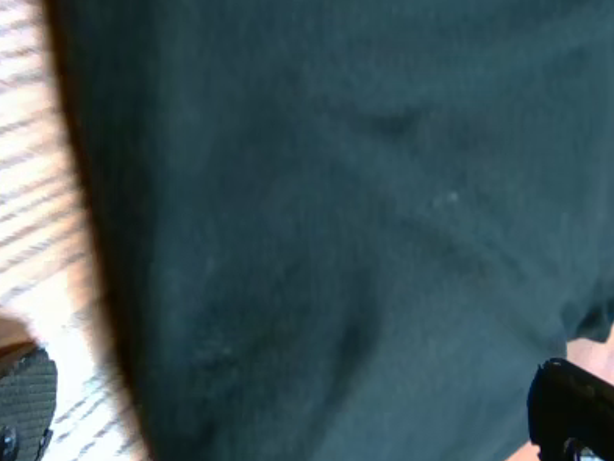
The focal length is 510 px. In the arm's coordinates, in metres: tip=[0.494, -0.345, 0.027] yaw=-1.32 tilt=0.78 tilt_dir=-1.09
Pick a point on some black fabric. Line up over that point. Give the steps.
Black fabric: at (346, 75)
Where the gripper would land: (209, 322)
Gap right in the image ≈ 0.037 m
Gap up in the image ≈ 0.052 m
Image right, in the arm's axes = (cos(yaw), sin(yaw)) = (cos(-1.32), sin(-1.32)) = (0.248, -0.969)
Image up, in the arm's axes = (-sin(yaw), cos(yaw)) = (0.969, 0.248)
Move = gap right * image right + gap up * image up = 0.037 * (0.248, -0.969) + 0.052 * (0.969, 0.248) = (0.060, -0.023) m
New position = tip + move = (0.494, -0.345) + (0.060, -0.023) = (0.554, -0.368) m
Length of the move = sqrt(0.060^2 + (-0.023)^2) = 0.064 m
Lined up before moving (within 0.02 m)? 0.064 >= 0.02, so no
